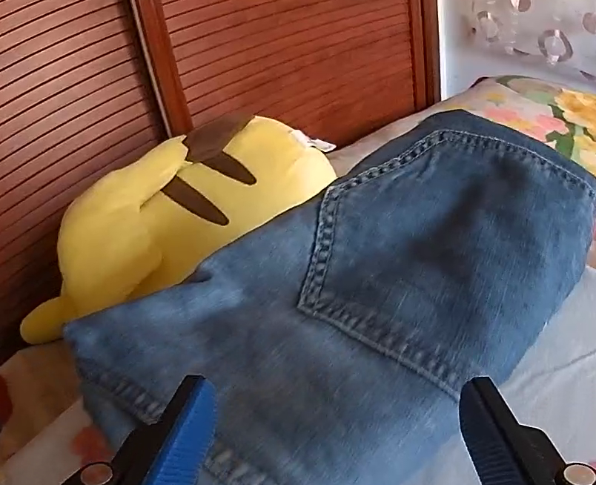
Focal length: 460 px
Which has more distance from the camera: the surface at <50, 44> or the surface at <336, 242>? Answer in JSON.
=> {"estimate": "surface at <50, 44>"}
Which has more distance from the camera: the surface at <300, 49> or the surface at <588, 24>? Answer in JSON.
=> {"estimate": "surface at <588, 24>"}
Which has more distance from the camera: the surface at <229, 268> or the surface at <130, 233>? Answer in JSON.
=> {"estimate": "surface at <130, 233>"}
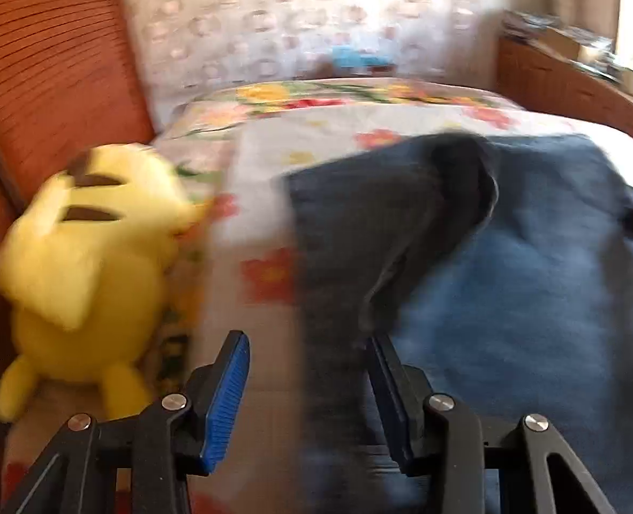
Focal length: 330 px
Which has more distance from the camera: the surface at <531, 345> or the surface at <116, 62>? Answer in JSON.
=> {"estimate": "surface at <116, 62>"}
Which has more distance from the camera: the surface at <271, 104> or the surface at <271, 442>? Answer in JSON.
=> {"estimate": "surface at <271, 104>"}
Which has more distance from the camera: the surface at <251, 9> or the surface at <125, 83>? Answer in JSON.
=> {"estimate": "surface at <251, 9>"}
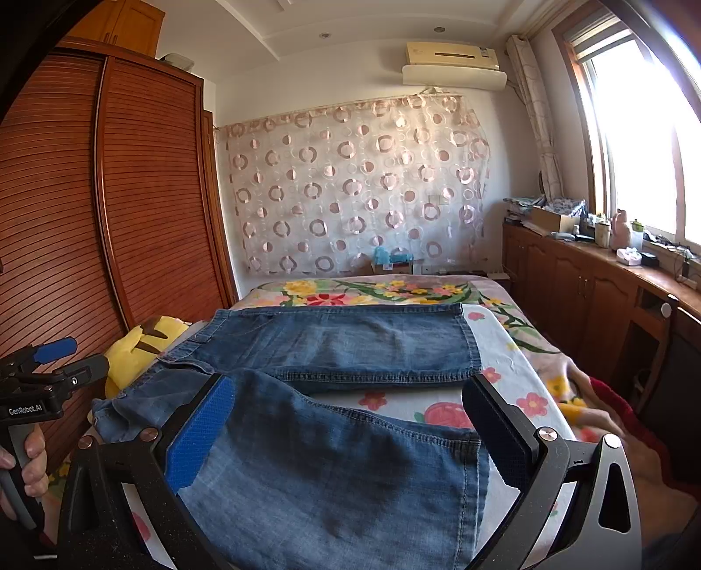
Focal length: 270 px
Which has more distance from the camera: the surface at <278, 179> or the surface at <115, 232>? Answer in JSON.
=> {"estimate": "surface at <278, 179>"}
